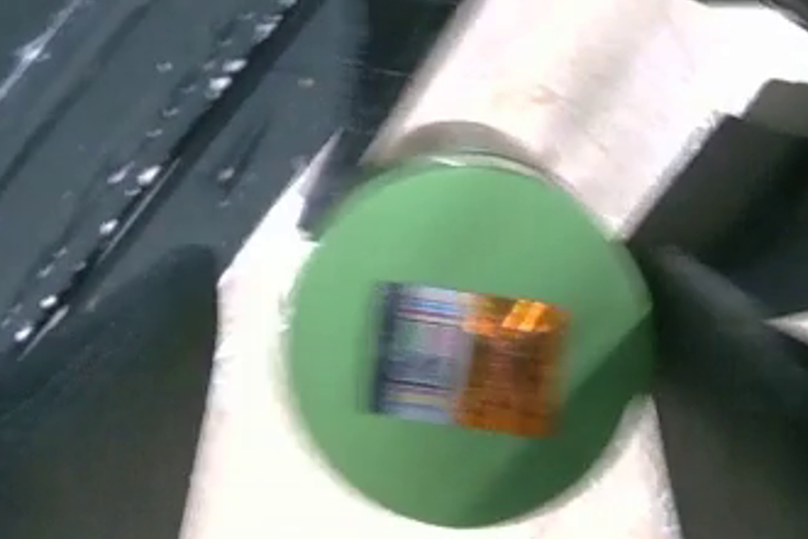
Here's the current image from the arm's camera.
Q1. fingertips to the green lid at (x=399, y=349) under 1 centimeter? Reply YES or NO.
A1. NO.

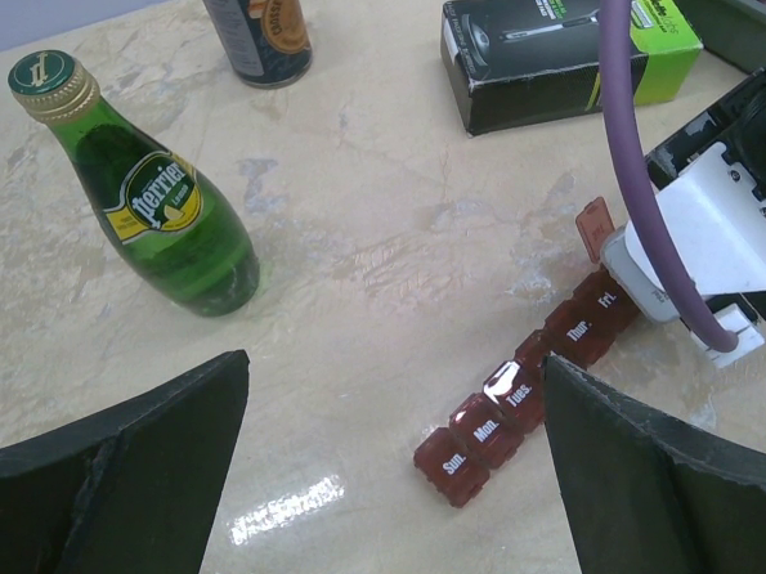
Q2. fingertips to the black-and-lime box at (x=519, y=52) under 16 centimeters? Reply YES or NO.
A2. NO.

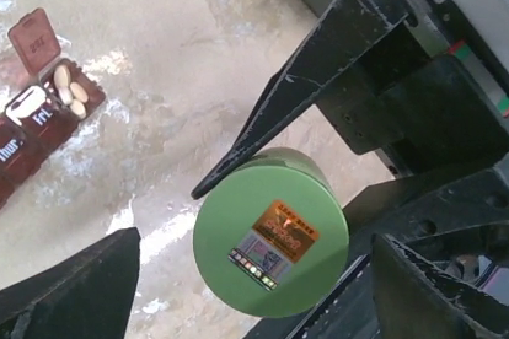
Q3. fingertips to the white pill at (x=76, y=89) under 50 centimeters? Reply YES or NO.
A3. YES.

